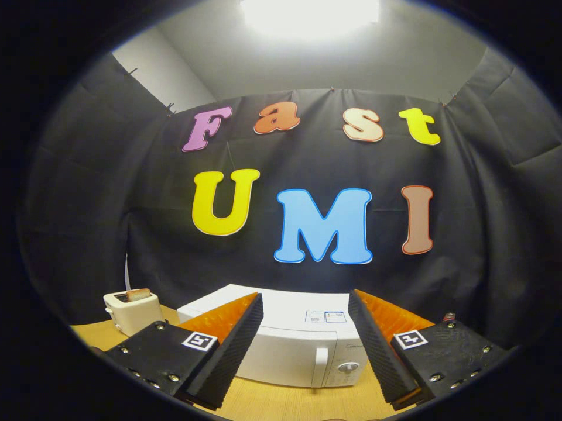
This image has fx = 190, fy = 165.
I need the depth offset of the point at (393, 86) relative to the point at (439, 280), please. 88.5 centimeters
camera to the white microwave @ (295, 345) distance pls 24.3 centimeters
How far is the point at (269, 235) from where the picture was taken? 65.3 centimeters
camera to the point at (336, 214) distance pls 62.3 centimeters
Next: depth of the point at (290, 104) minus depth of the point at (171, 296). 15.3 centimeters
Need depth of the point at (417, 175) from the camera. 60.2 centimeters
